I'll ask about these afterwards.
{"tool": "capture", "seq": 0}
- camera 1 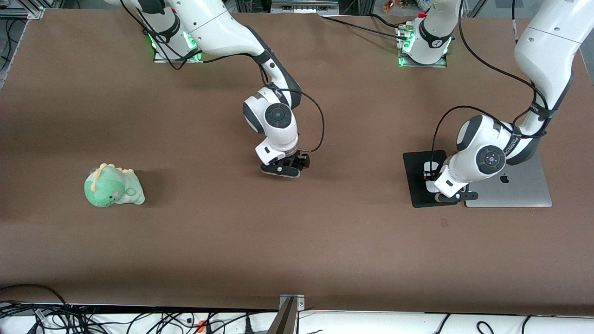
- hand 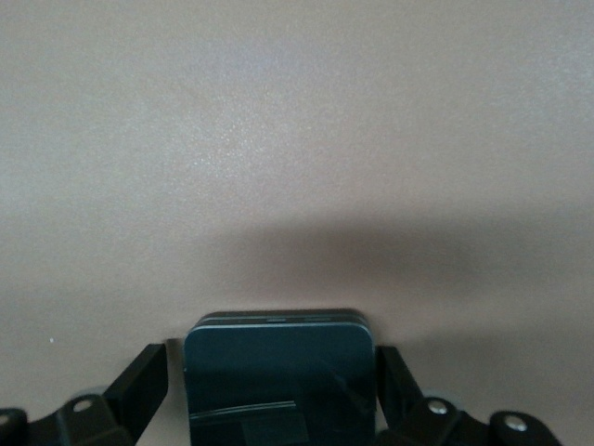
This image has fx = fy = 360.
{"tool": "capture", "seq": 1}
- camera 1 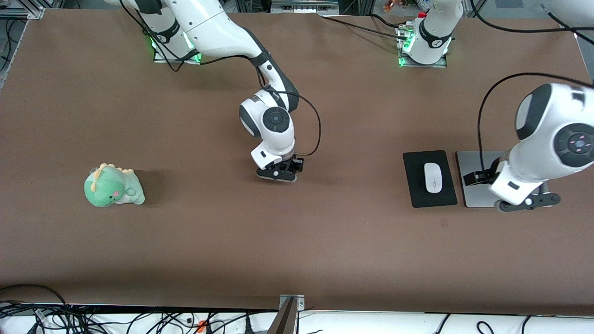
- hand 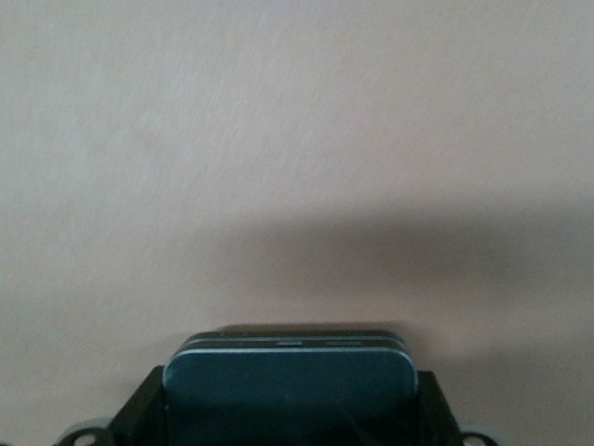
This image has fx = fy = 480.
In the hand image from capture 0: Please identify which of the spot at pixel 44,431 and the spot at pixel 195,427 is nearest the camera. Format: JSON {"value": "spot at pixel 44,431"}
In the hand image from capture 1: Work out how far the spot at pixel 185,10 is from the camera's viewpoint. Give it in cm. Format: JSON {"value_cm": 15.6}
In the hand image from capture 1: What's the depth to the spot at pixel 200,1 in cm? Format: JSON {"value_cm": 15.6}
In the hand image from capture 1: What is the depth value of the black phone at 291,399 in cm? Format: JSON {"value_cm": 13.8}
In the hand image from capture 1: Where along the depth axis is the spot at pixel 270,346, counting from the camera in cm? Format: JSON {"value_cm": 13.9}
